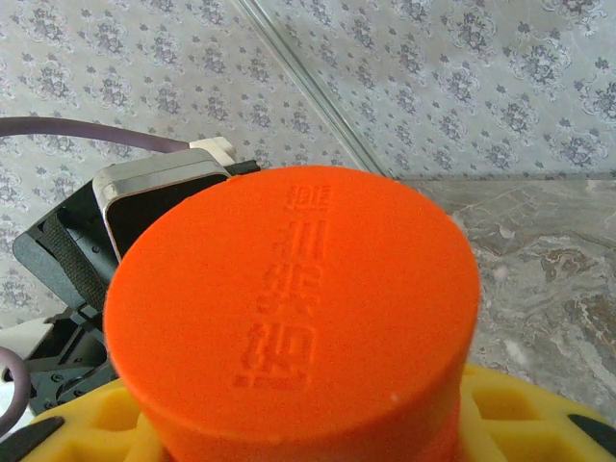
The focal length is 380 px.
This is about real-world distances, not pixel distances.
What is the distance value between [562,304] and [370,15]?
1.509 ft

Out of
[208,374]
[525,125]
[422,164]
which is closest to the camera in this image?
[208,374]

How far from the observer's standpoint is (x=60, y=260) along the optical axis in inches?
7.22

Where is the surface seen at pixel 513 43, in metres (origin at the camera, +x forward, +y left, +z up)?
(0.429, -0.235, 0.216)

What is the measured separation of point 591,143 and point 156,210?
0.53 meters

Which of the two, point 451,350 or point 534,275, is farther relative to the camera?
point 534,275

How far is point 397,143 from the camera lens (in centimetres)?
75.1

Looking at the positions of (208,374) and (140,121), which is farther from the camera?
(140,121)

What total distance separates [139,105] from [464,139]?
55.7 cm

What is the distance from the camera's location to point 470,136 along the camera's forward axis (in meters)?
0.59

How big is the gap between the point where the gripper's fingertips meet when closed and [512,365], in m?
0.36

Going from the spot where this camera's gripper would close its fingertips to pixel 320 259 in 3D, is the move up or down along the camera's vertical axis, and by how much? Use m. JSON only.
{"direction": "up", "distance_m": 0.031}

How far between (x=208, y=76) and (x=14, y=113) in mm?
314

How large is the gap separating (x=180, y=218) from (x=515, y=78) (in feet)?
1.70

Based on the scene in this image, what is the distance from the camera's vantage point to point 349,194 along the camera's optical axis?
68 millimetres

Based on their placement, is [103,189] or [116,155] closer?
[103,189]

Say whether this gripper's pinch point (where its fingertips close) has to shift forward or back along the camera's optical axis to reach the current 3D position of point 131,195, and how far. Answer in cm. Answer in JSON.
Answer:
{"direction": "forward", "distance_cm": 1.8}

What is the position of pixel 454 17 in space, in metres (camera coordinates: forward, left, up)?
(0.457, -0.179, 0.262)

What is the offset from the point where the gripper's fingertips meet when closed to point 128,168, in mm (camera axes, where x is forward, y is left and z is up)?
(28, 60, 56)

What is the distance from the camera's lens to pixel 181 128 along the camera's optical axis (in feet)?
2.27

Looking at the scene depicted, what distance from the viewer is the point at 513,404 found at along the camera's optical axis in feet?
0.23

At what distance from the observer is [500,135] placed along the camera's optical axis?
544 millimetres

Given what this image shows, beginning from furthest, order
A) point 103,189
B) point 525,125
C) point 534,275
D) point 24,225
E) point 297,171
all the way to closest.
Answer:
point 24,225, point 525,125, point 534,275, point 103,189, point 297,171

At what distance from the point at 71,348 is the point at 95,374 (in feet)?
0.07

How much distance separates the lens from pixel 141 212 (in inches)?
4.53

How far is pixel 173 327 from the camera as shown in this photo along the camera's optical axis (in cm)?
5.0

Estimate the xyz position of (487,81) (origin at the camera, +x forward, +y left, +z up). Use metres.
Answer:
(0.491, -0.235, 0.198)
